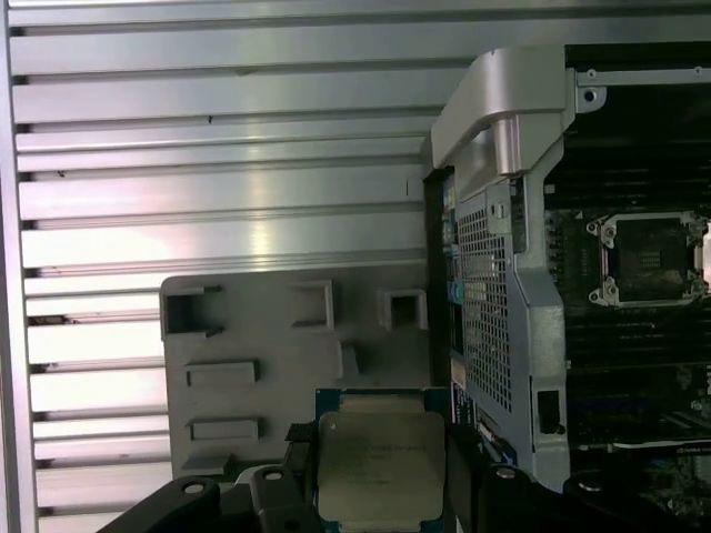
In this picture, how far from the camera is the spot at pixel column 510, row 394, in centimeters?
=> 22.9 cm.
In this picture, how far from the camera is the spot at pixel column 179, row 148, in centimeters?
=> 36.2 cm.
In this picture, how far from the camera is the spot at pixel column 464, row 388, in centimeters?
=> 31.6 cm.
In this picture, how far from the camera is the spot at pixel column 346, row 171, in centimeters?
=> 36.5 cm.
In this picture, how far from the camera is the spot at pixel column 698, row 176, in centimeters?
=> 35.2 cm.
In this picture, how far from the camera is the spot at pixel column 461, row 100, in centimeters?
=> 23.4 cm.
